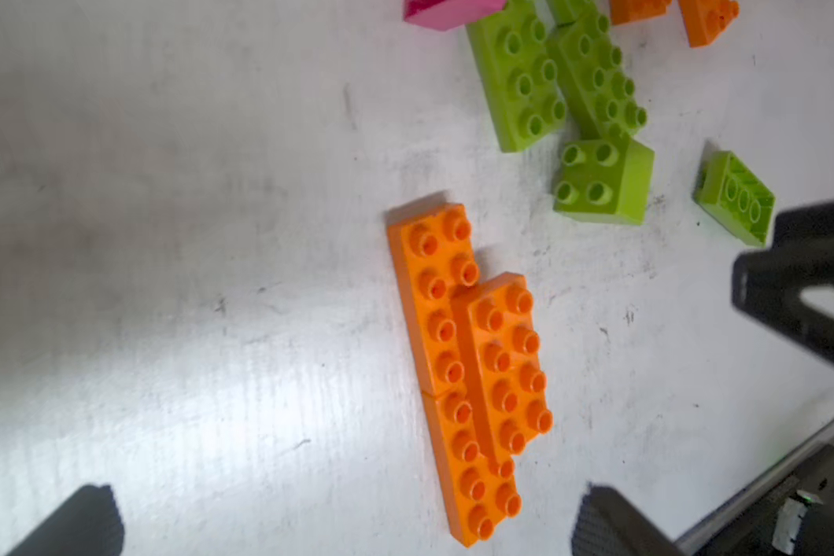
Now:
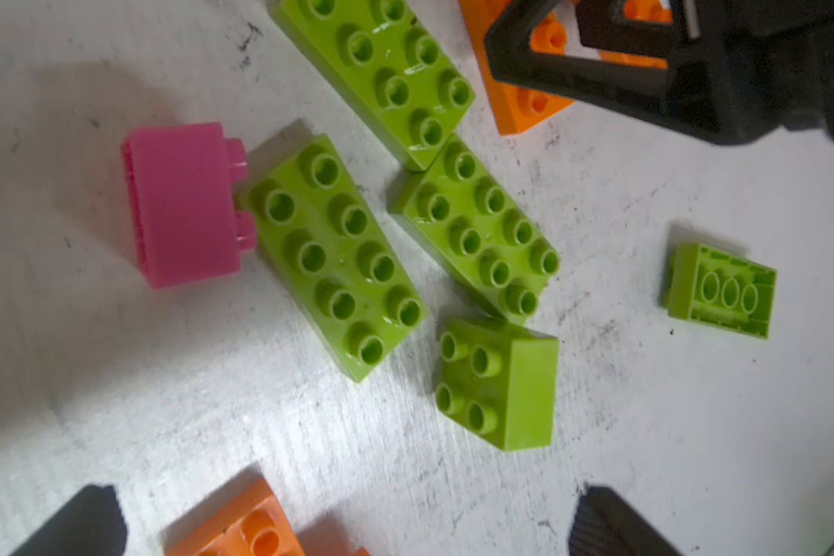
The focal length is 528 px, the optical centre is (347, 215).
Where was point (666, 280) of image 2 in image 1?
[699, 181]
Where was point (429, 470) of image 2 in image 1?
[541, 251]
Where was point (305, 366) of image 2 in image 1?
[480, 136]
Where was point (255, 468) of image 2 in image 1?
[443, 194]
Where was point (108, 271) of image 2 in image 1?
[387, 14]
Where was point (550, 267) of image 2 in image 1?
[640, 120]
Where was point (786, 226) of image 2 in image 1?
[778, 179]
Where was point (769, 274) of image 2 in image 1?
[770, 198]
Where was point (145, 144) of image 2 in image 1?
out of view
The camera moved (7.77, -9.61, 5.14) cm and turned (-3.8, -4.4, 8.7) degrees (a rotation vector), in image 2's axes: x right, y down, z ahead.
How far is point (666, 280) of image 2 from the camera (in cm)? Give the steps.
Same point in image 1: (699, 181)
Lens distortion: small
With the camera's turn undone = (699, 181) rotated by (3.8, 4.4, -8.7) degrees = (752, 83)
Shift in y = 83 - 280 = -197 px
Pixels from centre = 83 - 215 = -132 px
Depth = (focal length × move down - pixels from centre × move ahead) / shift = (528 × (-9.61) - (-132) × 5.14) / (-197) = (-5074.08 - (-678.48)) / (-197) = -4395.6 / (-197) = 22.3 cm
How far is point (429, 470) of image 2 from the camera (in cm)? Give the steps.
Same point in image 1: (541, 251)
Lens distortion: small, but non-square pixels can throw off triangulation
Depth by eye ≈ 17.9 cm
